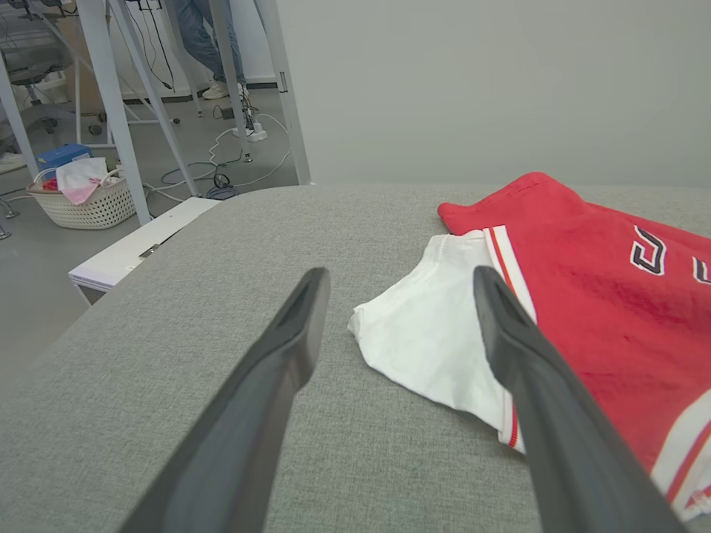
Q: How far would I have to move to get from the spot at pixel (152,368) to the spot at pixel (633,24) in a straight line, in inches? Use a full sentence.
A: The straight-line distance between the spot at pixel (152,368) and the spot at pixel (633,24) is 27.8 in.
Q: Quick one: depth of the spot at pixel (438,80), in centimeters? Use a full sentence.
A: In this image, the depth of the spot at pixel (438,80) is roughly 57.6 cm.
